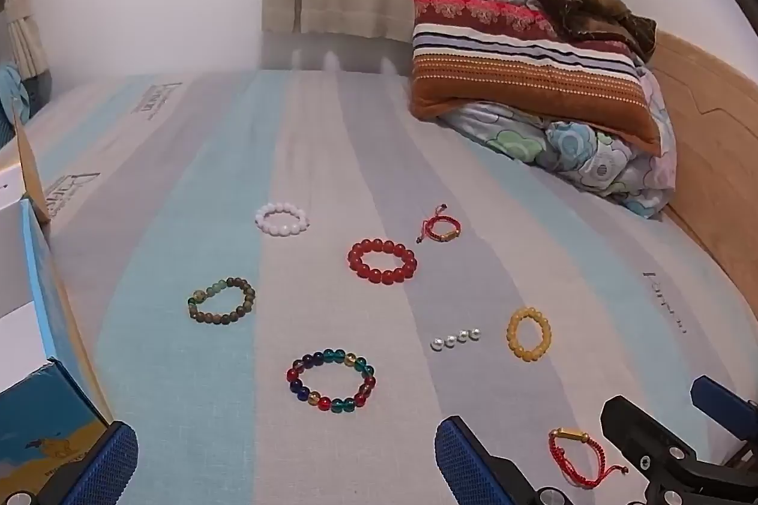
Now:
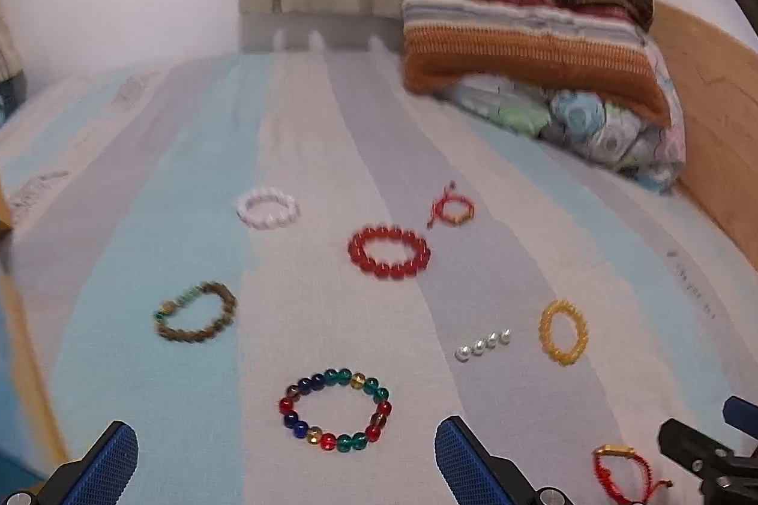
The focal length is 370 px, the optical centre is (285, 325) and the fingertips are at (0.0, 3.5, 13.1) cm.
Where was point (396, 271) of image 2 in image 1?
[387, 277]
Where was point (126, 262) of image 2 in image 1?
[159, 258]
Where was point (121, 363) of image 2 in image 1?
[157, 339]
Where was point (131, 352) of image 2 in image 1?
[165, 330]
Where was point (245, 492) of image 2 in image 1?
[257, 440]
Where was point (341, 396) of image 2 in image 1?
[336, 371]
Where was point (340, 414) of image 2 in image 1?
[335, 384]
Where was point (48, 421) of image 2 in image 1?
[95, 383]
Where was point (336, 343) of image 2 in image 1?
[334, 331]
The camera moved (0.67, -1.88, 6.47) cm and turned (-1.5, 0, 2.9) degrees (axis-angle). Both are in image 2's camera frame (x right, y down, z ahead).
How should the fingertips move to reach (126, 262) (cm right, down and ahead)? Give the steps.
In image 1: (159, 258)
Lens distortion: too large to triangulate
Depth: about 32.9 cm
Right of the camera: about -15.3 cm
Down from the camera: about -6.0 cm
Offset = (right, down, depth) - fingertips = (-15.3, -6.0, 32.9) - (0.0, 3.5, 13.1) = (-15.3, -9.5, 19.8) cm
Is that point where the fingertips would close? no
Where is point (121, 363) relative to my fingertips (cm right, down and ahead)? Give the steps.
In image 1: (157, 339)
Lens distortion: too large to triangulate
Depth: about 25.5 cm
Right of the camera: about -12.2 cm
Down from the camera: about 2.8 cm
Offset = (right, down, depth) - fingertips = (-12.2, 2.8, 25.5) - (0.0, 3.5, 13.1) = (-12.2, -0.7, 12.4) cm
Is that point where the fingertips would close? no
